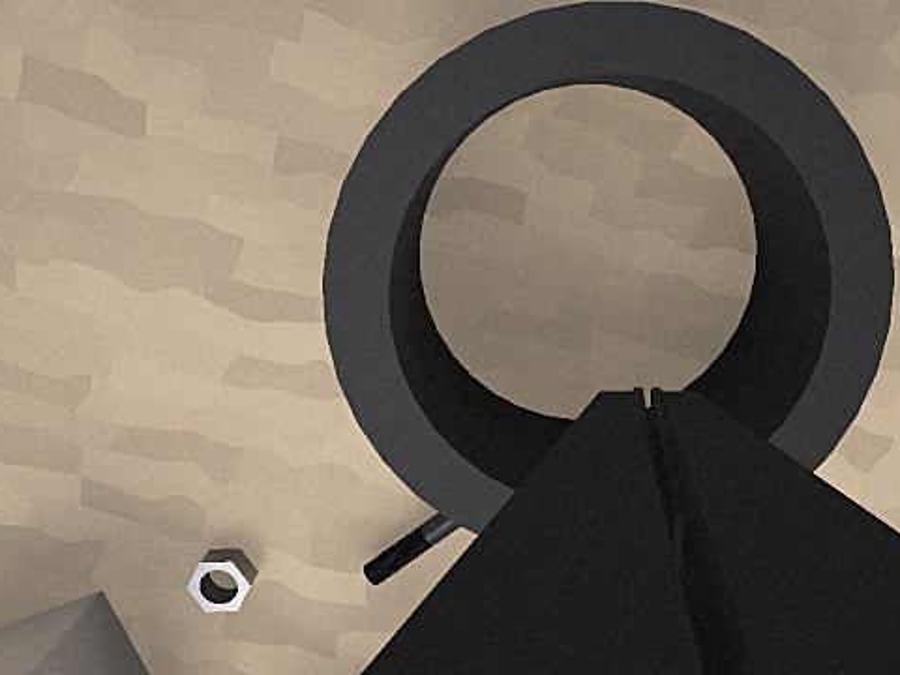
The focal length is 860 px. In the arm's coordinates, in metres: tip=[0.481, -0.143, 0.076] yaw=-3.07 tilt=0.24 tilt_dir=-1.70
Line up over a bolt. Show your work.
Bolt: pixel (409, 548)
Spot straight below the gripper: (584, 270)
Offset right in the picture ≈ -0.042 m
Offset up in the picture ≈ -0.063 m
Picture right, in the arm's axes = (cos(yaw), sin(yaw)) = (cos(-3.07), sin(-3.07)) = (-0.997, -0.072)
Picture up, in the arm's axes = (-sin(yaw), cos(yaw)) = (0.072, -0.997)
Move = offset right × picture right + offset up × picture up = -0.042 × (-0.997, -0.072) + (-0.063) × (0.072, -0.997) = (0.037, 0.066) m
New position = tip + move = (0.481, -0.143) + (0.037, 0.066) = (0.518, -0.077) m
Distance to move = √(0.037² + 0.066²) = 0.076 m
Lined up to begin with (within 0.02 m)? 0.076 ≥ 0.02, so no
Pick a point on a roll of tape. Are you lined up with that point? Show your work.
Roll of tape: pixel (782, 167)
Spot straight below the gripper: (584, 270)
Offset right in the picture ≈ 0.032 m
Offset up in the picture ≈ 0.025 m
Picture right, in the arm's axes = (cos(yaw), sin(yaw)) = (cos(-3.07), sin(-3.07)) = (-0.997, -0.072)
Picture up, in the arm's axes = (-sin(yaw), cos(yaw)) = (0.072, -0.997)
Move = offset right × picture right + offset up × picture up = 0.032 × (-0.997, -0.072) + 0.025 × (0.072, -0.997) = (-0.030, -0.027) m
New position = tip + move = (0.481, -0.143) + (-0.030, -0.027) = (0.451, -0.170) m
Distance to move = √((-0.030)² + (-0.027)²) = 0.040 m
Lined up (within 0.02 m)? 0.040 ≥ 0.02, so no
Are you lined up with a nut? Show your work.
Nut: pixel (216, 593)
Spot straight below the gripper: (584, 270)
Offset right in the picture ≈ -0.089 m
Offset up in the picture ≈ -0.076 m
Picture right, in the arm's axes = (cos(yaw), sin(yaw)) = (cos(-3.07), sin(-3.07)) = (-0.997, -0.072)
Picture up, in the arm's axes = (-sin(yaw), cos(yaw)) = (0.072, -0.997)
Move = offset right × picture right + offset up × picture up = -0.089 × (-0.997, -0.072) + (-0.076) × (0.072, -0.997) = (0.083, 0.082) m
New position = tip + move = (0.481, -0.143) + (0.083, 0.082) = (0.564, -0.061) m
Distance to move = √(0.083² + 0.082²) = 0.117 m
Lined up (within 0.02 m)? 0.117 ≥ 0.02, so no
